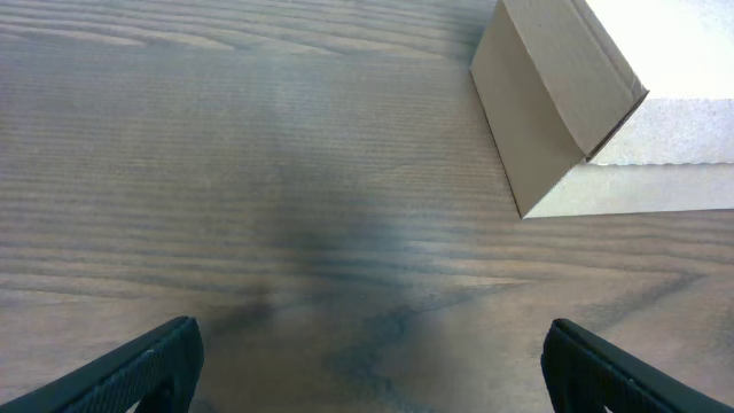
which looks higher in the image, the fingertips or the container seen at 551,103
the container seen at 551,103

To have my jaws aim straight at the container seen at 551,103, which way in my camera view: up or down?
up

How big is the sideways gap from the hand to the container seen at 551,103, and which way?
9.3 centimetres right

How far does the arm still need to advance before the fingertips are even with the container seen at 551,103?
12.2 centimetres

